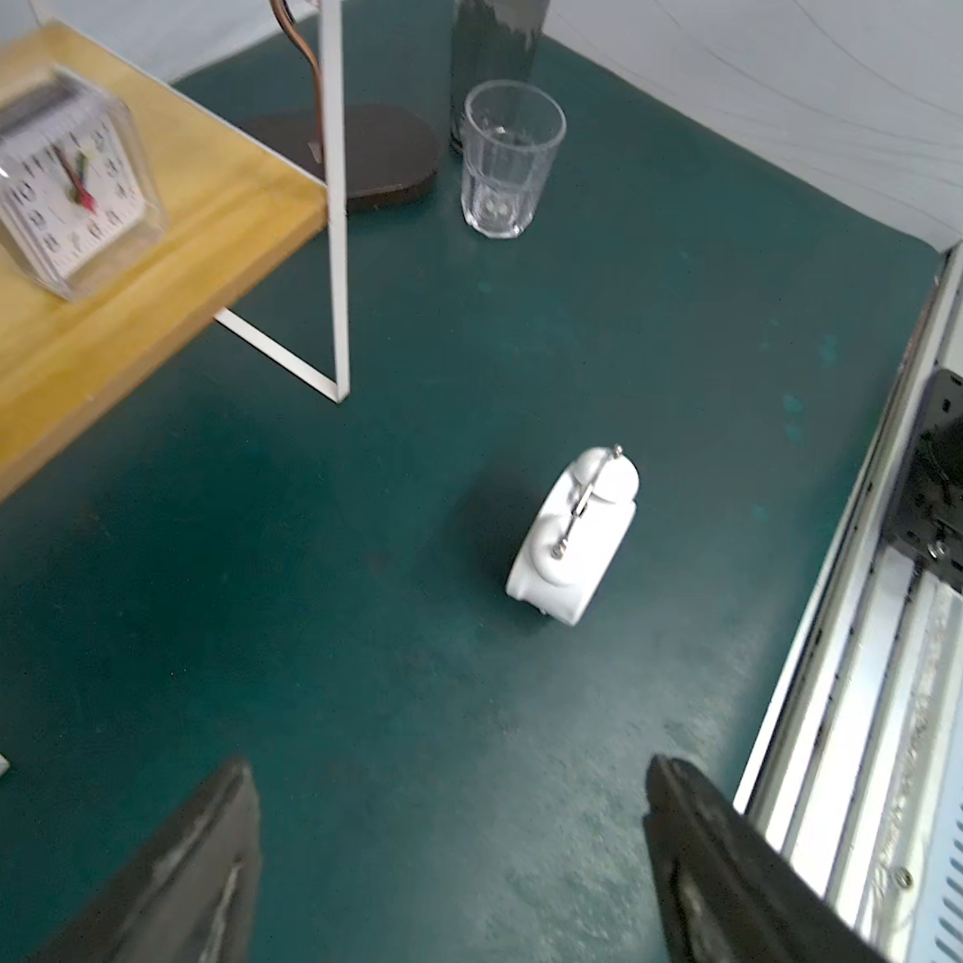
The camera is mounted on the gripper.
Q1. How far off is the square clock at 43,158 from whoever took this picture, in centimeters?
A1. 19.5cm

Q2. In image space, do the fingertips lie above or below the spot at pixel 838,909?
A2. above

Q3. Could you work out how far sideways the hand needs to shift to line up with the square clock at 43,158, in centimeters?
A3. 14.7cm left

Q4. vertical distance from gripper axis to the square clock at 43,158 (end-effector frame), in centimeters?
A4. 9.4cm up

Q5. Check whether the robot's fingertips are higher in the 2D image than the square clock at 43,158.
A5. no

